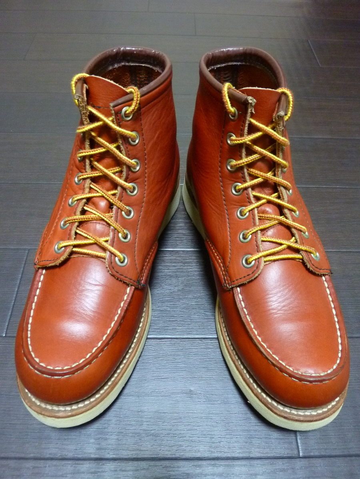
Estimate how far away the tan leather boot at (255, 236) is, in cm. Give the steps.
Edge pixels: (217, 49), (304, 429)
Actual span: about 34.2 cm
Span in the image = sqrt((304 - 217)^2 + (429 - 49)^2) = 390 px
Focal length: about 350 px
Distance = focal length * actual span / span in the image = 350 * 34.2 / 390 = 30.7 cm
